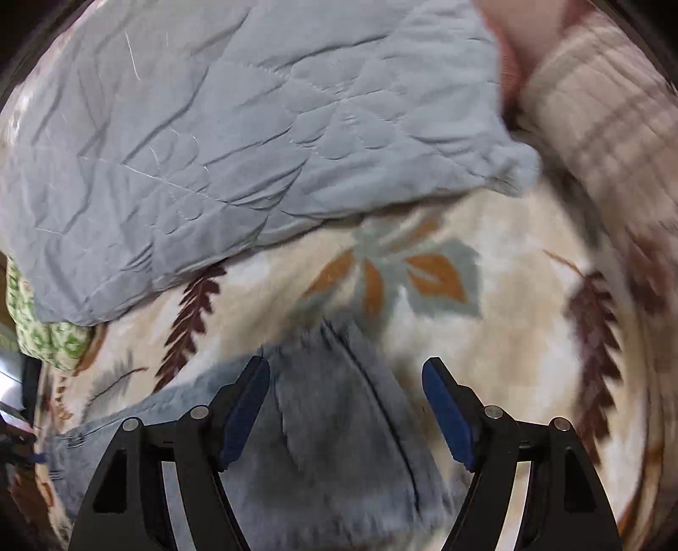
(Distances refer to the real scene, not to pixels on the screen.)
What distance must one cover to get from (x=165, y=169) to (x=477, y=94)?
24.1 centimetres

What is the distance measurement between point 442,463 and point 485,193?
0.667 ft

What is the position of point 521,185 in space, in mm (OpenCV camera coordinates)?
(157, -92, 179)

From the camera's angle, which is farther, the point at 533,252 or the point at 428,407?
the point at 533,252

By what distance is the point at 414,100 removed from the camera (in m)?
0.139

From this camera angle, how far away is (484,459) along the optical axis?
54mm

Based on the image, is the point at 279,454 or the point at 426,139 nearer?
the point at 279,454

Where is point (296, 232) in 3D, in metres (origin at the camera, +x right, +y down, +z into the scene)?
(-0.039, -0.047, 0.211)

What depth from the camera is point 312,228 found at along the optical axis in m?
0.213

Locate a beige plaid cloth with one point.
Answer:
[602,119]

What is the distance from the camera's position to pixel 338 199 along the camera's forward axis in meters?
0.184

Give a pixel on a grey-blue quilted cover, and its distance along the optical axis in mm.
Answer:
[204,140], 142 mm

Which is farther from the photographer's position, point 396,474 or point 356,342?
point 356,342

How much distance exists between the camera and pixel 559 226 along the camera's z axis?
15.5 centimetres

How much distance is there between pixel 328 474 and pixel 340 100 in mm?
225

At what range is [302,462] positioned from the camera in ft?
0.402

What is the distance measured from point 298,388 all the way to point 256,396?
62 mm

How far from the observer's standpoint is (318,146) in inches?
6.11

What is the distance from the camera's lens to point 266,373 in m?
0.108
